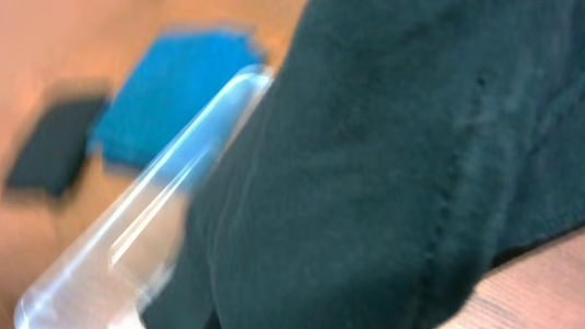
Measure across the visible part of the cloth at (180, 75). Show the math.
True span ≈ 30.9 cm
Edges: (100, 148), (229, 32)
Span in pixels = √((229 − 100)² + (148 − 32)²) = 173 px
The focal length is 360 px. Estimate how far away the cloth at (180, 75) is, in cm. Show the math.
Depth = focal length × true span ÷ span in pixels = 360 × 30.9 ÷ 173 = 64.3 cm
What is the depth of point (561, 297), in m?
0.36
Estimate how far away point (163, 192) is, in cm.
42.8
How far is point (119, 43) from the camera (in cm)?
83.1
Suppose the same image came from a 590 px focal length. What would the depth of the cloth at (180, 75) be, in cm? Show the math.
Depth = focal length × true span ÷ span in pixels = 590 × 30.9 ÷ 173 = 105.4 cm
